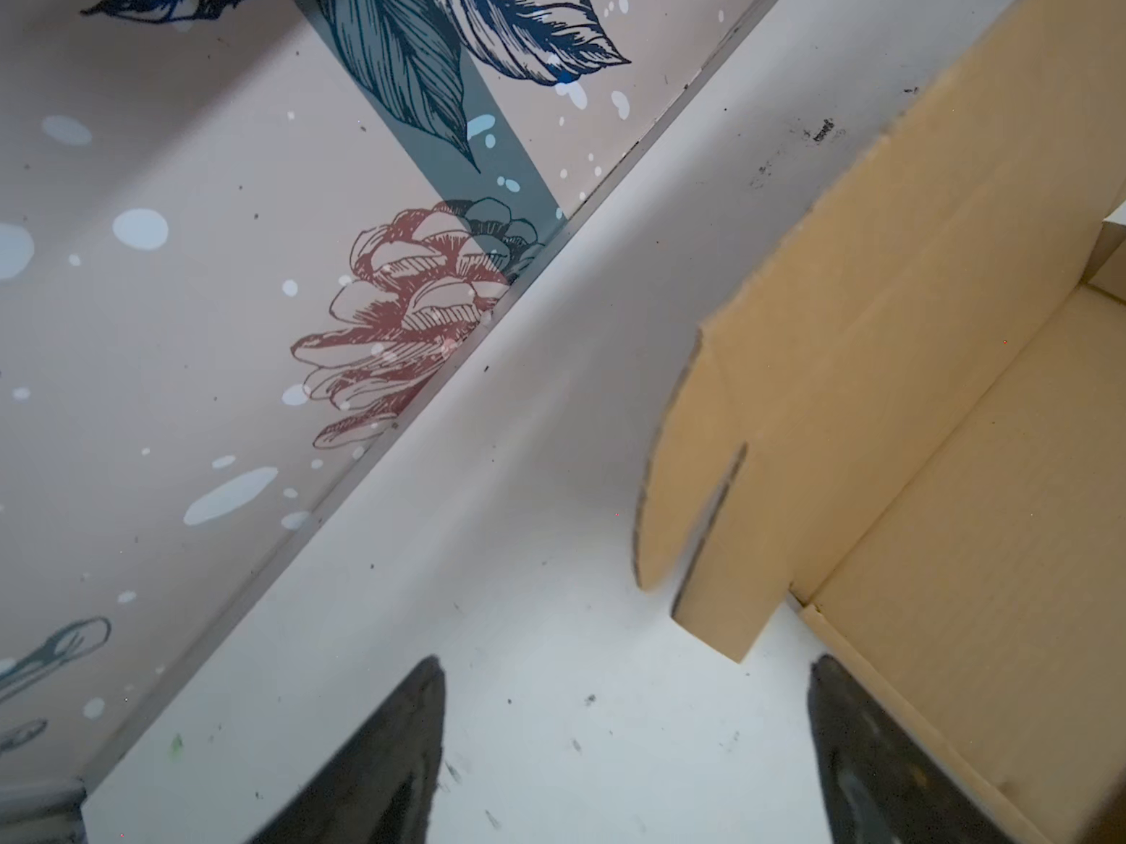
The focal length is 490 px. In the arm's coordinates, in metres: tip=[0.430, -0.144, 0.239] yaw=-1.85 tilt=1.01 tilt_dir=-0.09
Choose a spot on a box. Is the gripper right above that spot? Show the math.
Box: pixel (993, 405)
Spot straight below the gripper: (734, 687)
Offset right in the image: about 0.178 m
Offset up in the image: about 0.142 m
Image right, in the arm's axes = (cos(yaw), sin(yaw)) = (cos(-1.85), sin(-1.85)) = (-0.276, -0.961)
Image up, in the arm's axes = (-sin(yaw), cos(yaw)) = (0.961, -0.276)
Move = offset right * image right + offset up * image up = 0.178 * (-0.276, -0.961) + 0.142 * (0.961, -0.276) = (0.087, -0.210) m
Target = tip + move = (0.430, -0.144) + (0.087, -0.210) = (0.517, -0.354) m
Distance to move = sqrt(0.087^2 + (-0.210)^2) = 0.227 m
Lined up (within 0.02 m)? 0.227 >= 0.02, so no
